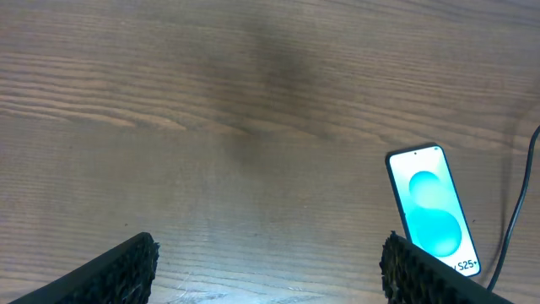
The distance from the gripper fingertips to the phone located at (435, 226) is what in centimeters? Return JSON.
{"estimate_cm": 30.2}

